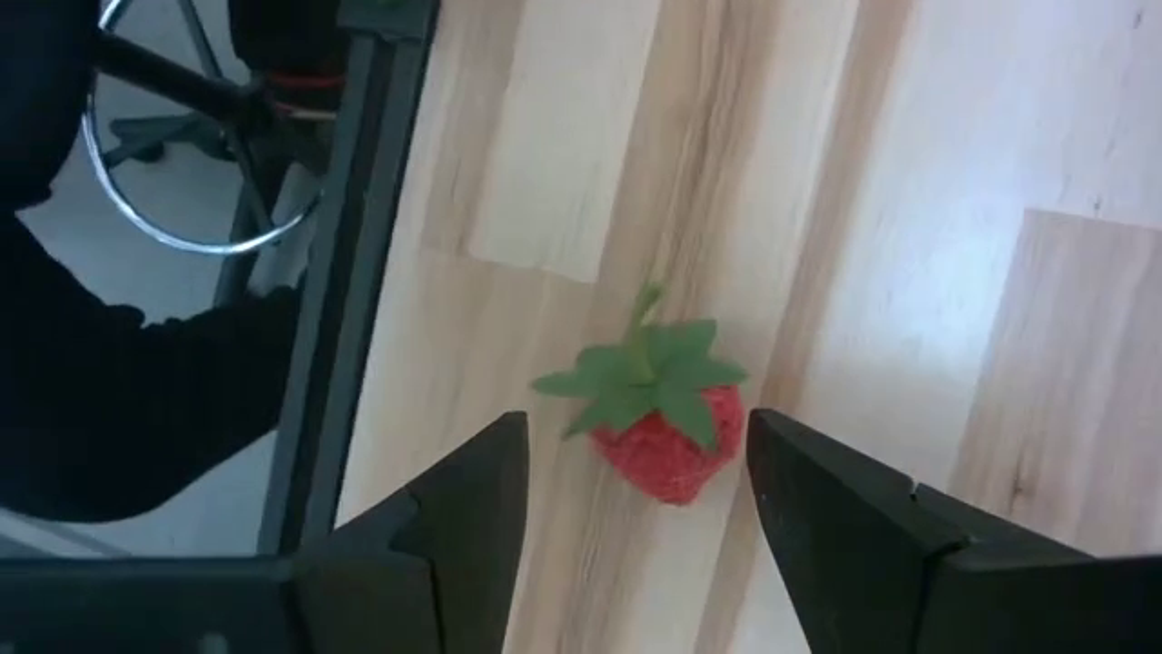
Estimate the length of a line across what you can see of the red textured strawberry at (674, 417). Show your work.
True span ≈ 3.3 cm
Endpoints: (613, 346), (718, 469)
Span in the image = √((718 − 613)² + (469 − 346)²) = 162 px
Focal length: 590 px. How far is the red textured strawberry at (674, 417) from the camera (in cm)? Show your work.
Depth = focal length × true span ÷ span in the image = 590 × 3.3 ÷ 162 = 12.0 cm
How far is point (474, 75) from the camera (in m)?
0.14
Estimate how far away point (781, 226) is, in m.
0.13
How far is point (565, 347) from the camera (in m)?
0.14
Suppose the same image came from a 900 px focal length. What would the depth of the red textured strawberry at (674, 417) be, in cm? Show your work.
Depth = focal length × true span ÷ span in the image = 900 × 3.3 ÷ 162 = 18.3 cm
